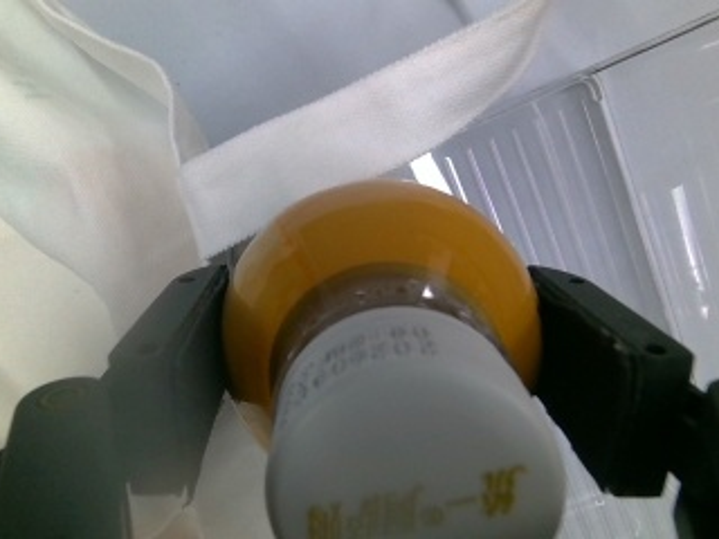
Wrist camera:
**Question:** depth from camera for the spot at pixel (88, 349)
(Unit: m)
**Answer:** 0.218 metres.

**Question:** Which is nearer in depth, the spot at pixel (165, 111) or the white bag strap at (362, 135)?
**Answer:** The white bag strap at (362, 135).

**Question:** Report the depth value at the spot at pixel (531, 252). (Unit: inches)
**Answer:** 8.8 inches.

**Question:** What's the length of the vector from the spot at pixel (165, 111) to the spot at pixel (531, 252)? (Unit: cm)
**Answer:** 16.2 centimetres.

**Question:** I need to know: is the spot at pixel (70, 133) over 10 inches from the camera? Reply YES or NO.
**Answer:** NO.

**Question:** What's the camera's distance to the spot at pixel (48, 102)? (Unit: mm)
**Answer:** 138 millimetres.

